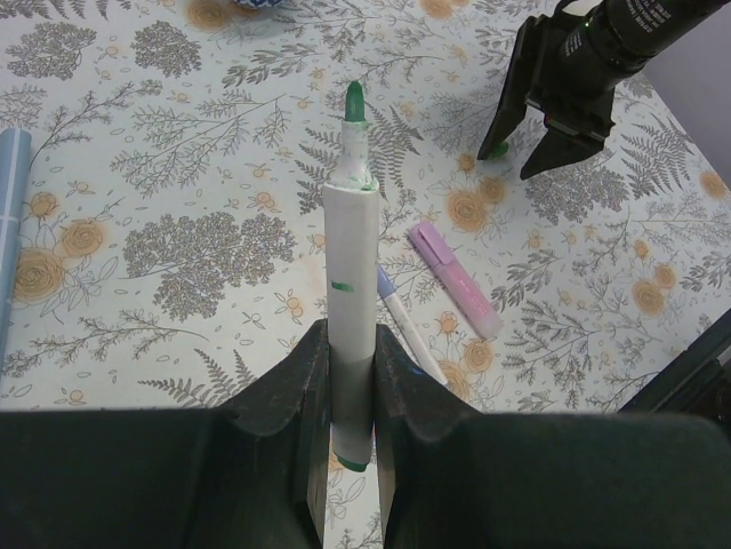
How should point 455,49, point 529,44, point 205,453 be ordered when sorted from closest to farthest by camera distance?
point 205,453
point 529,44
point 455,49

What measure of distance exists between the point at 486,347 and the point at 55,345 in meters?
0.34

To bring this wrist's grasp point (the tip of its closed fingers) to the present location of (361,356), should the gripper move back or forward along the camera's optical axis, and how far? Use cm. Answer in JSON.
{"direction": "back", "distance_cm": 3.3}

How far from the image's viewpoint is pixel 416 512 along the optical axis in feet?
0.19

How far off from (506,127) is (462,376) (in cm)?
22.2

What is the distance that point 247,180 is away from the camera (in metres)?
0.39

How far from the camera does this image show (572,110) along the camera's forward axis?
14.49 inches

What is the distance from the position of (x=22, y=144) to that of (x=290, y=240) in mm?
208

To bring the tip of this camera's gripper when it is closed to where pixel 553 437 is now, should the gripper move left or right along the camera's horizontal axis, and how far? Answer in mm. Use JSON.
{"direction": "right", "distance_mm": 16}

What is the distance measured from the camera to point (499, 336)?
15.96 inches

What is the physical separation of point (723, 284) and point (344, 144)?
0.59 metres

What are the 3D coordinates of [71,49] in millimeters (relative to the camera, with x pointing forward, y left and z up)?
(378, 244, 195)

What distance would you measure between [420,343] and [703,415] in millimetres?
304

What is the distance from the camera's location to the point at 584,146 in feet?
1.27

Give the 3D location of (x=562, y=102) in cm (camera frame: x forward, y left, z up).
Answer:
(36.6, -17.0, 14.5)

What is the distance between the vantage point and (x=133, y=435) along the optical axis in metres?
0.03

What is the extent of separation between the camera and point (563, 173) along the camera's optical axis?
49.2 cm

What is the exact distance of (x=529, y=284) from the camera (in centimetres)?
43.2

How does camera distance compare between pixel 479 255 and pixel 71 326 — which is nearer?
pixel 71 326

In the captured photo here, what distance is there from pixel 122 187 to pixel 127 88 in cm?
9.5

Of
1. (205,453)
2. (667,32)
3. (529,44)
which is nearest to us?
(205,453)

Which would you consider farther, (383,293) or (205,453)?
(383,293)

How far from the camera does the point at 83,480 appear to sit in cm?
3.1

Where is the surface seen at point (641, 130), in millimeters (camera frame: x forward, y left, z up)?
(552, -355, 184)

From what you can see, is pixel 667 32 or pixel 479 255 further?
pixel 479 255

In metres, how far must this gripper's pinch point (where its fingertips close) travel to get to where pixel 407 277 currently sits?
0.25

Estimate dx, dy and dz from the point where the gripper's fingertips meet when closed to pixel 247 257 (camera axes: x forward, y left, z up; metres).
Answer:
(0.214, 0.087, 0.035)
